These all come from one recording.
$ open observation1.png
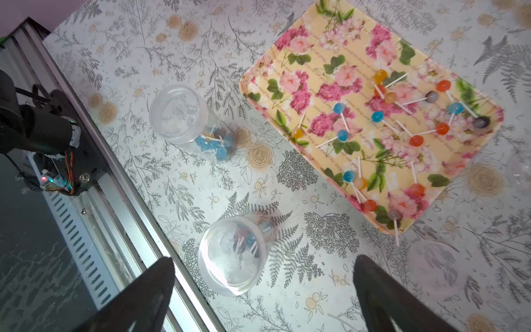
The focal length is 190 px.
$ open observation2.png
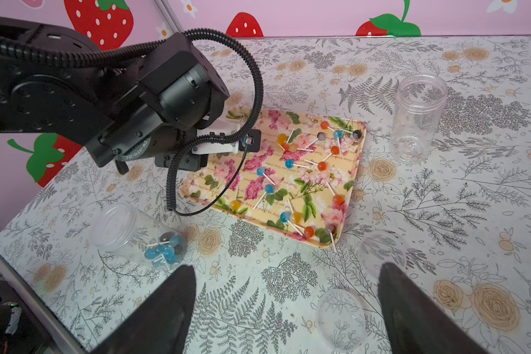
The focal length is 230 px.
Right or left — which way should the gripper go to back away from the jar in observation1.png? Right.
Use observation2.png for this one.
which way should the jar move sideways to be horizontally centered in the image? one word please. Left.
